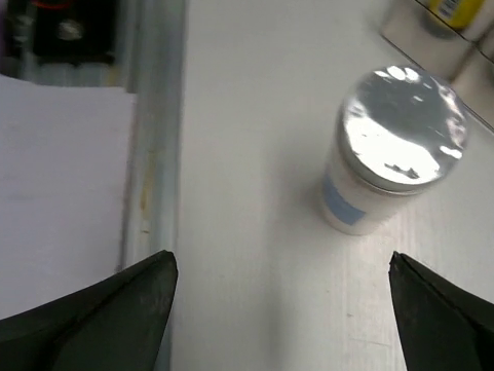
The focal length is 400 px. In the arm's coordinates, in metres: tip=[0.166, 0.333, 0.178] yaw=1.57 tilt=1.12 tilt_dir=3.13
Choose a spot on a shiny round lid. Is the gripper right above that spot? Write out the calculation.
Shiny round lid: at (403, 132)
Where the gripper would land: (282, 287)
Error right in the image ≈ 0.052 m
Error up in the image ≈ 0.060 m
Image right, in the arm's axes = (cos(yaw), sin(yaw)) = (cos(1.57), sin(1.57)) = (0.001, 1.000)
Image up, in the arm's axes = (-sin(yaw), cos(yaw)) = (-1.000, 0.001)
Move = error right * image right + error up * image up = 0.052 * (0.001, 1.000) + 0.060 * (-1.000, 0.001) = (-0.060, 0.052) m
Goal = tip + move = (0.166, 0.333) + (-0.060, 0.052) = (0.106, 0.385) m
Length of the move = sqrt((-0.060)^2 + 0.052^2) = 0.079 m
Lined up (within 0.02 m)? 0.079 >= 0.02, so no
